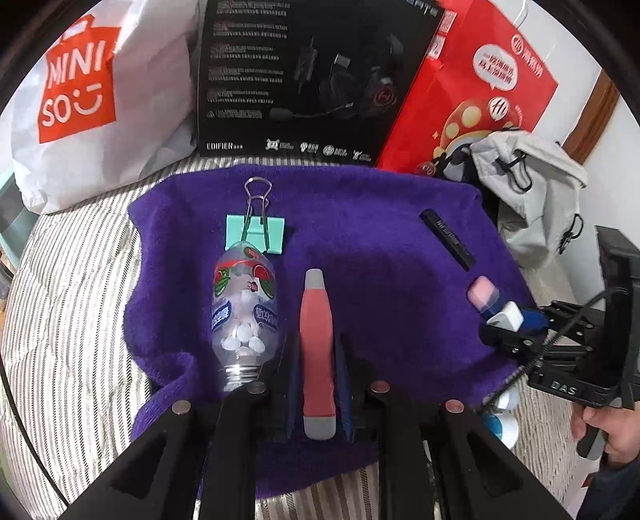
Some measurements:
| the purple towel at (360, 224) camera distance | 21.5 cm. |
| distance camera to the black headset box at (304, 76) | 17.1 cm. |
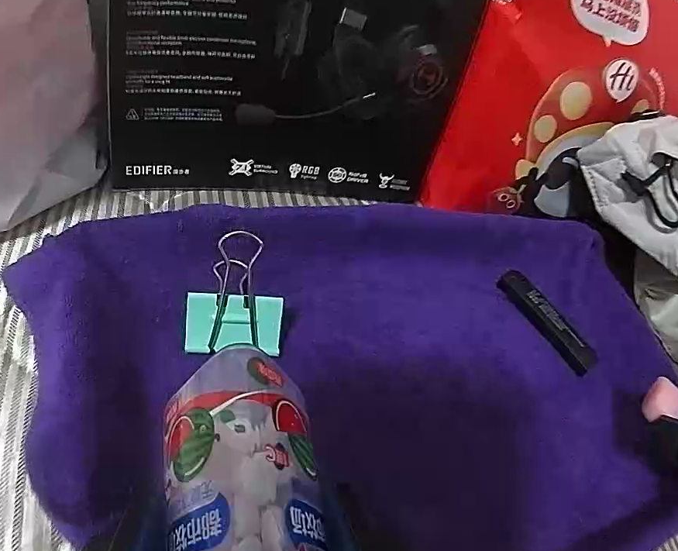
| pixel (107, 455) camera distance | 13.0 cm. |
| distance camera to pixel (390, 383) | 21.5 cm. |
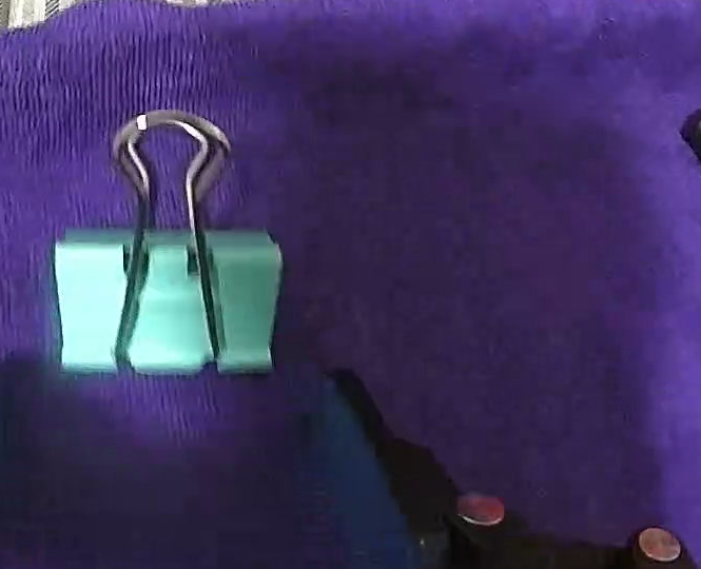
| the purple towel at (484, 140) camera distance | 16.6 cm. |
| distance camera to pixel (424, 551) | 7.8 cm. |
